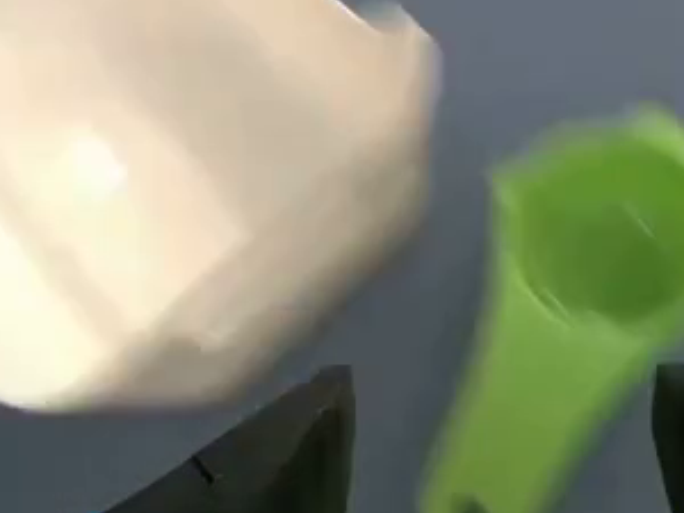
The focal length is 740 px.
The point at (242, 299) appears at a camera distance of 19.4 centimetres.
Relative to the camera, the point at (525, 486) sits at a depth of 20.4 centimetres.
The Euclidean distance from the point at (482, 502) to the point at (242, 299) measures 8.9 centimetres.
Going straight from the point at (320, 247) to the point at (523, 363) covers 6.6 centimetres.
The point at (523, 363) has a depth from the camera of 20.9 centimetres.
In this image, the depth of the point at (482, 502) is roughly 20.7 centimetres.
